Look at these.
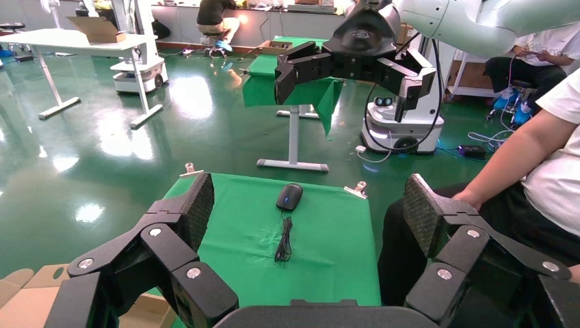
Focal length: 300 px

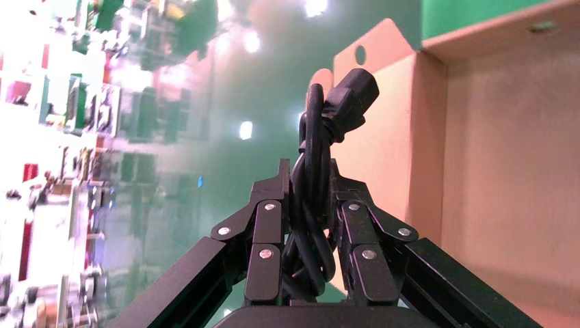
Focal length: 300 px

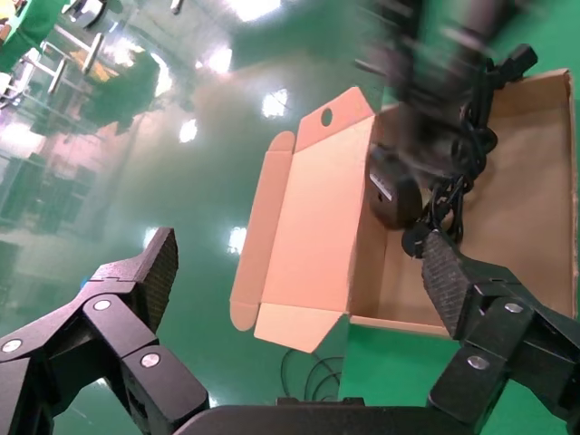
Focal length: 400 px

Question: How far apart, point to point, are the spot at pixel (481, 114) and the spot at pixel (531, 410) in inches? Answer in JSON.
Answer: {"answer_in": 9.7}

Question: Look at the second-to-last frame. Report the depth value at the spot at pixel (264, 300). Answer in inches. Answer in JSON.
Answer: {"answer_in": 3.2}

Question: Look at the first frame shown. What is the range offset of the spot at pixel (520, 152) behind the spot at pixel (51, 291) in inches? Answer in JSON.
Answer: {"answer_in": 4.3}

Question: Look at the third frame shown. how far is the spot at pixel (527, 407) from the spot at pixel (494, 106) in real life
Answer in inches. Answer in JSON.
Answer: {"answer_in": 10.8}

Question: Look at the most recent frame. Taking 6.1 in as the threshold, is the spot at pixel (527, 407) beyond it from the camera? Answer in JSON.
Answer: {"answer": true}

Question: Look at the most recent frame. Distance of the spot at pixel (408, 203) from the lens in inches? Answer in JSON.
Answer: {"answer_in": 15.3}

